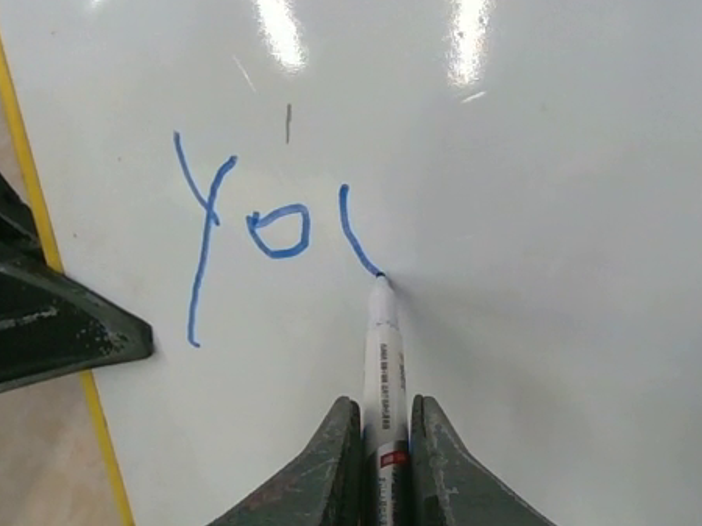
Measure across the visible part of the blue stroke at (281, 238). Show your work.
Real size ≈ 1.5 cm
Opposite edges: (275, 209), (286, 258)
Size in the image = sqrt((286 - 275)^2 + (258 - 209)^2) = 50 px
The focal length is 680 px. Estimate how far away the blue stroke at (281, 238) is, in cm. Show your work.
Distance from the camera = focal length * real size / size in the image = 680 * 1.5 / 50 = 20.4 cm
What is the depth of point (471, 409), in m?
0.216
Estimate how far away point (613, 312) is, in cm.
18.3
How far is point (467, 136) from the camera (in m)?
0.172
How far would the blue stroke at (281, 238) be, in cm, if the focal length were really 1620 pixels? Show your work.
Distance from the camera = focal length * real size / size in the image = 1620 * 1.5 / 50 = 48.6 cm
